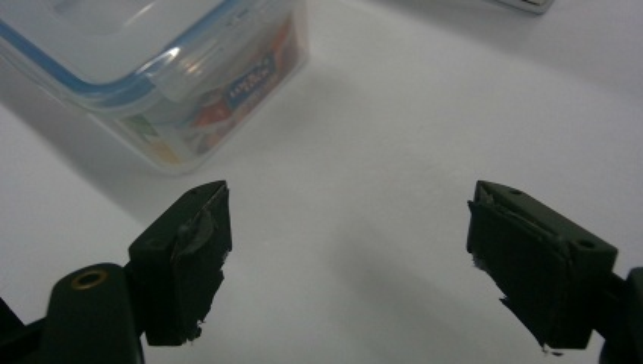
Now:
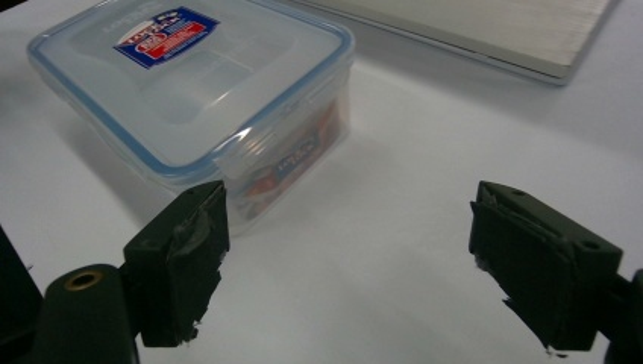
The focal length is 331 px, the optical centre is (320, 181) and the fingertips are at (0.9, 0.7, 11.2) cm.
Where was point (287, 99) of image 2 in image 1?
[233, 6]
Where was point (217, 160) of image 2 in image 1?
[152, 75]
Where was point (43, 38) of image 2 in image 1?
out of view
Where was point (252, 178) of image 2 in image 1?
[199, 103]
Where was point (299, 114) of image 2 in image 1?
[249, 26]
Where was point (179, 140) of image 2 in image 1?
[102, 53]
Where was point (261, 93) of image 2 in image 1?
out of view
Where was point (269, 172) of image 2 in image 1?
[219, 98]
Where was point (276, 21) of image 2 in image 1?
out of view
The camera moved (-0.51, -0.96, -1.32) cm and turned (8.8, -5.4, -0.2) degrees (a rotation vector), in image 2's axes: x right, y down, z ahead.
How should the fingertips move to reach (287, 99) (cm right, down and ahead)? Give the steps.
In image 1: (233, 6)
Lens distortion: small
Without the rotation = (233, 6) rotated by (-8.8, 5.4, 0.2) degrees = (271, 69)
Disparity in y = 69 − 99 = -30 px
Pixels from centre = 69 − 181 = -112 px
Depth = (focal length × move down − pixels from centre × move ahead) / disparity = (331 × (-0.96) − (-112) × (-1.32)) / (-30) = (-317.76 − 147.84) / (-30) = -465.6 / (-30) = 15.5 cm
Right of the camera = (x − centre x) × depth / focal length = (287 − 320) × 15.5 / 331 = -1.5 cm
Down from the camera = (y − centre y) × depth / focal length = (99 − 181) × 15.5 / 331 = -3.8 cm
From the fingertips = (right, down, depth) − fingertips = (-1.5, -3.8, 15.5) − (0.9, 0.7, 11.2) = (-2.4, -4.5, 4.3) cm
Would the fingertips close on that exact spot? no
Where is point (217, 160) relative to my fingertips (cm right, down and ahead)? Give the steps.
In image 1: (152, 75)
Lens distortion: small
Without the rotation = (152, 75) rotated by (-8.8, 5.4, 0.2) degrees = (195, 131)
Disparity in y = 131 − 160 = -29 px
Pixels from centre = 131 − 181 = -50 px
Depth = (focal length × move down − pixels from centre × move ahead) / disparity = (331 × (-0.96) − (-50) × (-1.32)) / (-29) = (-317.76 − 66) / (-29) = -383.76 / (-29) = 13.2 cm
Right of the camera = (x − centre x) × depth / focal length = (217 − 320) × 13.2 / 331 = -4.1 cm
Down from the camera = (y − centre y) × depth / focal length = (160 − 181) × 13.2 / 331 = -0.8 cm
From the fingertips = (right, down, depth) − fingertips = (-4.1, -0.8, 13.2) − (0.9, 0.7, 11.2) = (-5.0, -1.5, 2.0) cm
Would the fingertips close on that exact spot? no
